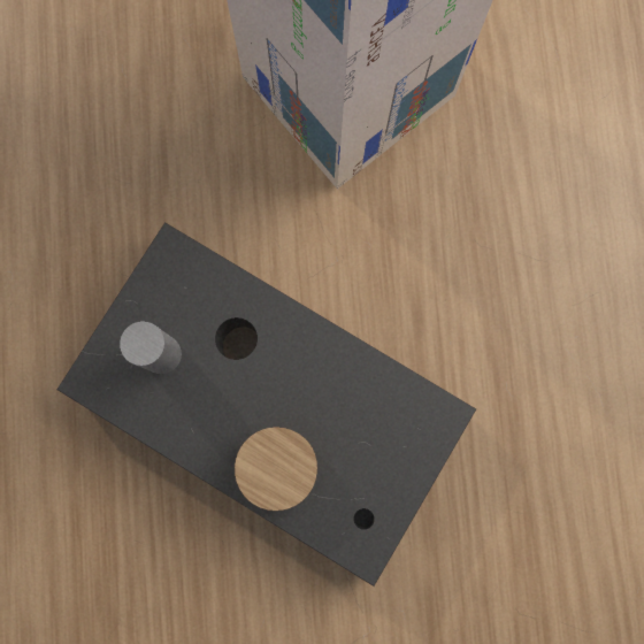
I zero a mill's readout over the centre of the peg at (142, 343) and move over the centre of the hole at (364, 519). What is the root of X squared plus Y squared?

119 millimetres

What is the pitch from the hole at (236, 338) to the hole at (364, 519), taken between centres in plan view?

101 millimetres

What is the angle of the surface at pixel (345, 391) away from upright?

90 degrees

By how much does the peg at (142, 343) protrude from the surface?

45 millimetres

